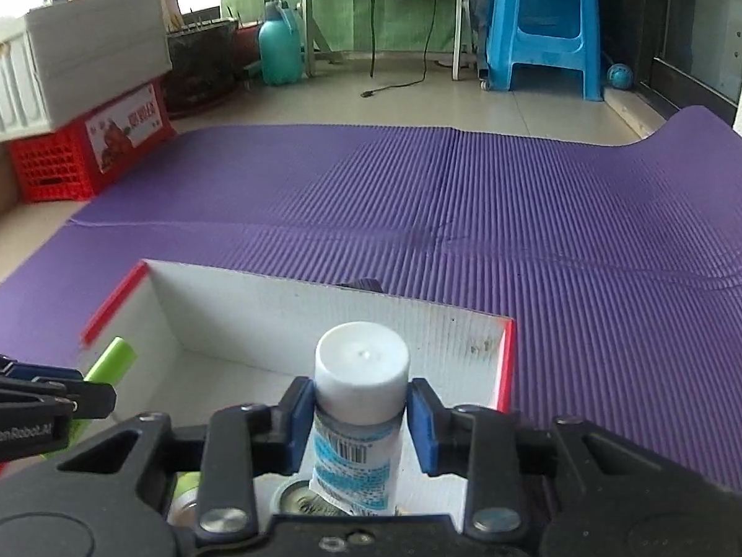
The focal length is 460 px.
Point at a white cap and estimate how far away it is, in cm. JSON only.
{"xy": [360, 358], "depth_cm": 12.6}
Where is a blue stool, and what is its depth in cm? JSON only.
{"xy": [559, 5], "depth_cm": 110.7}
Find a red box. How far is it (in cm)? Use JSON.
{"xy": [74, 162], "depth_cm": 73.1}
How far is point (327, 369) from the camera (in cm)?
12.3
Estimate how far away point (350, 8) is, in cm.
150.5
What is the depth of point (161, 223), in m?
0.645
